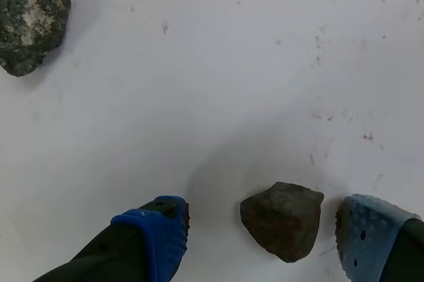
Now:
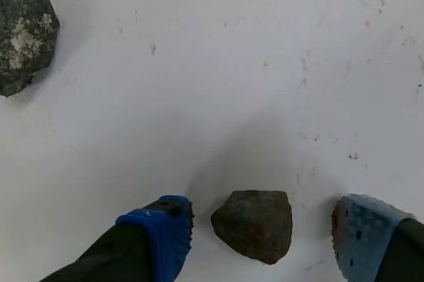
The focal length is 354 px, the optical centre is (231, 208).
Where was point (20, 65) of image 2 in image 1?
[31, 42]
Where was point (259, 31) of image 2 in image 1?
[273, 8]
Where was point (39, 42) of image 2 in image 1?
[51, 19]
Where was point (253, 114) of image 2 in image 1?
[266, 93]
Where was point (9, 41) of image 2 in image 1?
[21, 16]
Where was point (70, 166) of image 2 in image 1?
[80, 149]
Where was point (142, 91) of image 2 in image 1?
[154, 71]
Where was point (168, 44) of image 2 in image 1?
[181, 22]
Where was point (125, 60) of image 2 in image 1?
[136, 39]
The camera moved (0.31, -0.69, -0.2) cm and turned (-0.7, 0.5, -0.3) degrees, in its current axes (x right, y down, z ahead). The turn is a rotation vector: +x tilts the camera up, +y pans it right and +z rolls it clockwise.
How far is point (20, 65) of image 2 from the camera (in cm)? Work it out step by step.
Same point in image 1: (31, 42)
Lens distortion: small
Without the rotation = (31, 42) rotated by (0.7, -0.5, 0.3) degrees = (27, 35)
Parallax in y = 35 - 65 = -30 px
Pixels from centre = 35 - 208 = -173 px
Depth = (focal length × move down - pixels from centre × move ahead) / parallax = (354 × (-0.69) - (-173) × (-0.2)) / (-30) = (-244.26 - 34.6) / (-30) = -278.86 / (-30) = 9.3 cm
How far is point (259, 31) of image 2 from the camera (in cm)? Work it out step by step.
Same point in image 1: (273, 8)
Lens distortion: small
Without the rotation = (273, 8) rotated by (0.7, -0.5, 0.3) degrees = (271, 3)
Parallax in y = 3 - 31 = -28 px
Pixels from centre = 3 - 208 = -205 px
Depth = (focal length × move down - pixels from centre × move ahead) / parallax = (354 × (-0.69) - (-205) × (-0.2)) / (-28) = (-244.26 - 41) / (-28) = -285.26 / (-28) = 10.2 cm
